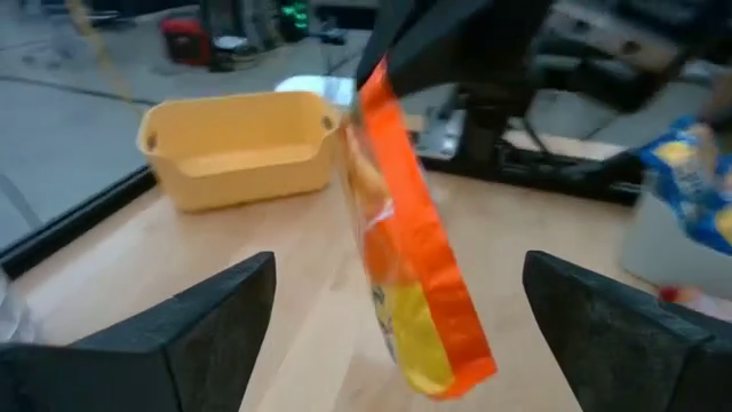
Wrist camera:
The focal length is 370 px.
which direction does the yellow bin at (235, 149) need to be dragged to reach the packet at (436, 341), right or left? right
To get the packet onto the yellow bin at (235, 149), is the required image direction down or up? up
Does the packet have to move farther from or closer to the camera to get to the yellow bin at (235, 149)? farther
